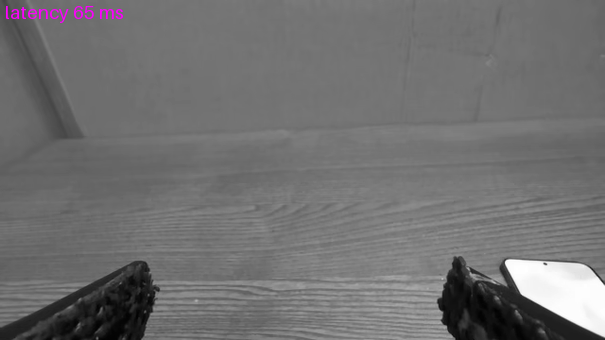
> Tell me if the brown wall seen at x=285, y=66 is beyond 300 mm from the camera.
yes
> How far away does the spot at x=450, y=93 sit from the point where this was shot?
582 mm
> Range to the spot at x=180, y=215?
399 mm
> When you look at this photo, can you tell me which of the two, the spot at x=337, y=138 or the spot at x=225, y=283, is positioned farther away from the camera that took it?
the spot at x=337, y=138
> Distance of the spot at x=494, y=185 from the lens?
413 mm
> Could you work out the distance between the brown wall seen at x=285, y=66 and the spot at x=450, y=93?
317 mm
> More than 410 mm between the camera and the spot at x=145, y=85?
yes
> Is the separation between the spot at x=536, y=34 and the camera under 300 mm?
no
